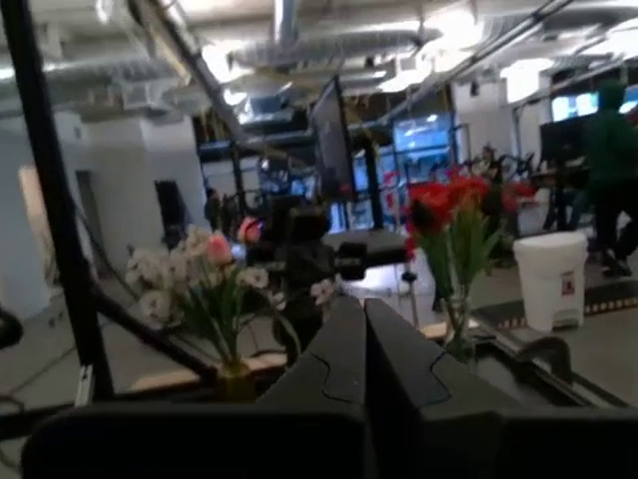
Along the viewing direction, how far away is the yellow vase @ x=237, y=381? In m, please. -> 0.686 metres
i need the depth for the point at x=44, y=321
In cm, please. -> 507.5 centimetres
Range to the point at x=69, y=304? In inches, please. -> 28.7 inches
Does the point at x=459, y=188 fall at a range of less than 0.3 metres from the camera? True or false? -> false
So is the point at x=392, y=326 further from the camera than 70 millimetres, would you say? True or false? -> true
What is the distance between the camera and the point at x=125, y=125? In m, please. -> 5.579 metres
